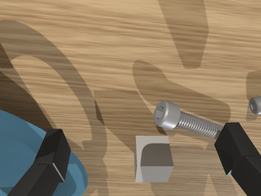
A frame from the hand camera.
Q1. What depth would a depth sensor at the camera report for the plate located at (1, 152)?
A1. 0.174 m.

Q2. Could you figure out which of the surface at (245, 48) and the surface at (180, 183) is farther away?
A2. The surface at (180, 183).

Q3. Is the distance from the camera to the bolt located at (184, 120) smaller than the distance from the camera to the surface at (22, 173)? Return a boolean.
A3. True

Q4. Tell me which of the surface at (196, 158) and the surface at (21, 107) sits nearer to the lens.
A4. The surface at (21, 107).

Q5. Along the viewing direction, how far away is the block located at (152, 159)?
A5. 0.152 m.

